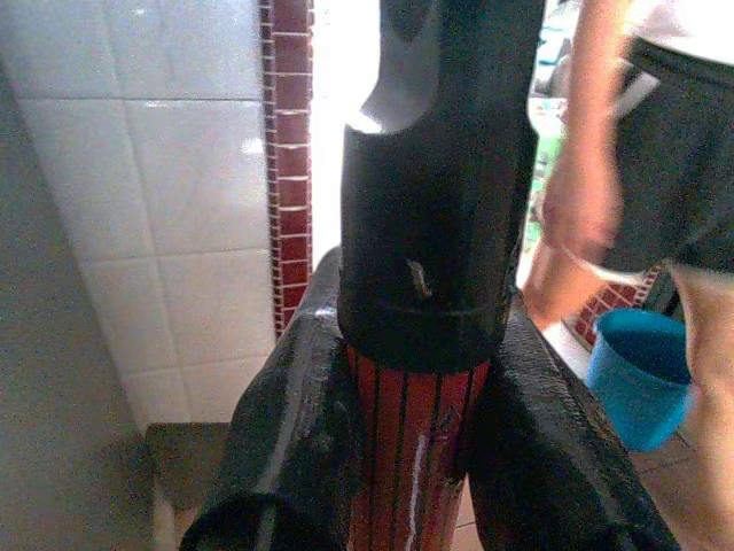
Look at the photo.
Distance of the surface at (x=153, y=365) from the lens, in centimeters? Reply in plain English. From the viewpoint of this photo, the surface at (x=153, y=365) is 89.2 centimeters away.
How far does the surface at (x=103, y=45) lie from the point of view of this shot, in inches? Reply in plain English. Seen from the camera, the surface at (x=103, y=45) lies at a depth of 23.5 inches.
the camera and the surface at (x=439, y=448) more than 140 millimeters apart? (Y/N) N
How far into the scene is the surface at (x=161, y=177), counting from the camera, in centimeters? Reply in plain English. Looking through the camera, the surface at (x=161, y=177) is about 70.3 centimeters away.
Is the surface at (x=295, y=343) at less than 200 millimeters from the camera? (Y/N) Y
